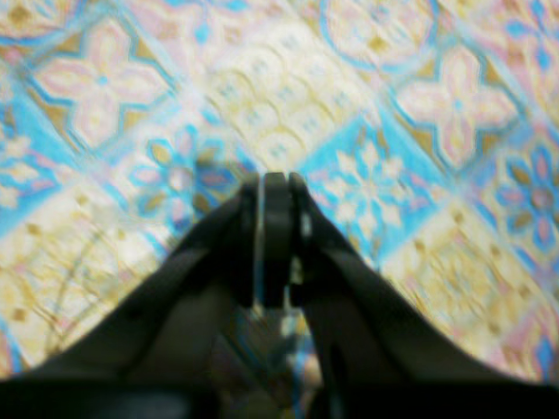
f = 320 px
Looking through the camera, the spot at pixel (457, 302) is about 205 millimetres away.
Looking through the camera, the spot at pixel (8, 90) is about 200 millimetres away.
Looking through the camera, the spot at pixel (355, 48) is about 226 millimetres away.
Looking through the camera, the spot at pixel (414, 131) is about 220 millimetres away.
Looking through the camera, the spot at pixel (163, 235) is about 197 millimetres away.
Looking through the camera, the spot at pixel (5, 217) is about 189 millimetres away.
